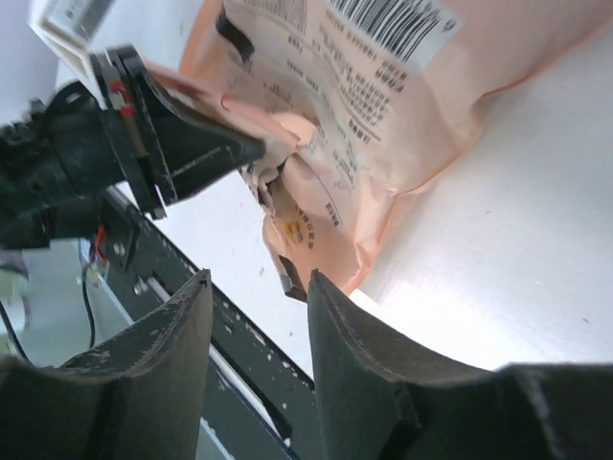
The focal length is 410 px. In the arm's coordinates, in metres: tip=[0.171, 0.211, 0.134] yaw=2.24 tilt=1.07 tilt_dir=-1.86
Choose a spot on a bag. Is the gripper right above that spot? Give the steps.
Bag: at (373, 72)
Spot straight below the gripper: (426, 244)
Offset right in the picture ≈ -0.008 m
Offset up in the picture ≈ 0.089 m
Picture right, in the arm's axes = (cos(yaw), sin(yaw)) = (cos(2.24), sin(2.24)) = (-0.620, 0.784)
Picture up, in the arm's axes = (-sin(yaw), cos(yaw)) = (-0.784, -0.620)
Move = offset right × picture right + offset up × picture up = -0.008 × (-0.620, 0.784) + 0.089 × (-0.784, -0.620) = (-0.065, -0.061) m
Target = tip + move = (0.171, 0.211) + (-0.065, -0.061) = (0.106, 0.150) m
Length of the move = √((-0.065)² + (-0.061)²) = 0.089 m
Lined up (within 0.02 m)? 0.089 ≥ 0.02, so no
